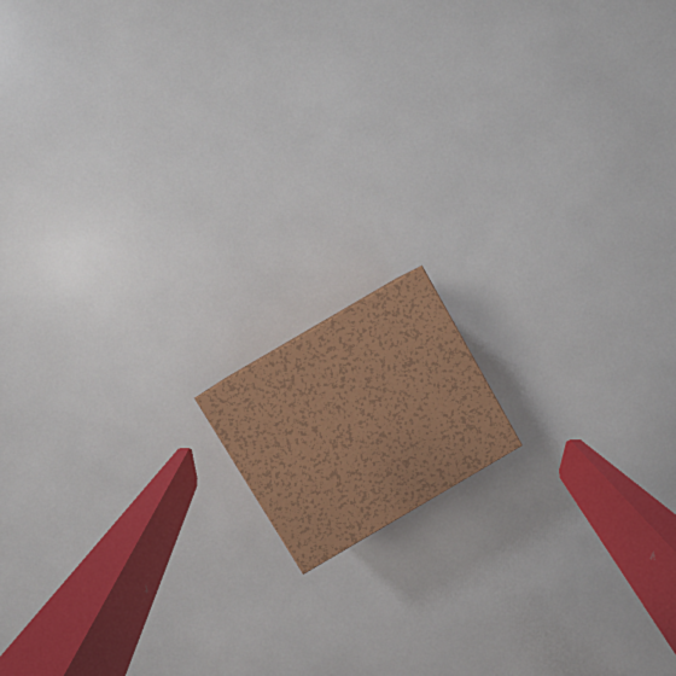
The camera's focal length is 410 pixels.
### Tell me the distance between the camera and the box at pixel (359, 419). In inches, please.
6.8

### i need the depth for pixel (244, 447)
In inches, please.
6.7

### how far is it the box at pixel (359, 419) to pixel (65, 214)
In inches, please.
7.4

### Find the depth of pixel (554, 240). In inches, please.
9.0

